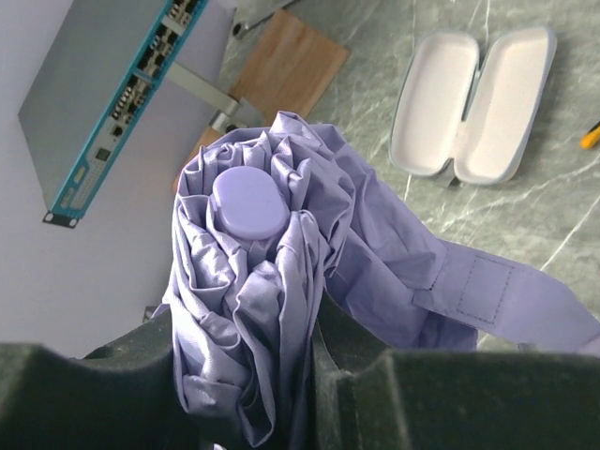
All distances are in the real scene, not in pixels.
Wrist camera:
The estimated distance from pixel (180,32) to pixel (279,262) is 45.8 centimetres.
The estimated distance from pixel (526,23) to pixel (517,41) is 2.6 centimetres.
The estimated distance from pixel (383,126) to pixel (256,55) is 34.1 centimetres.
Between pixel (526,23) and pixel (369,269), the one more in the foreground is pixel (369,269).
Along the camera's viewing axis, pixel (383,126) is 58.7 centimetres out.
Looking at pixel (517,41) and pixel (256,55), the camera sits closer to pixel (517,41).
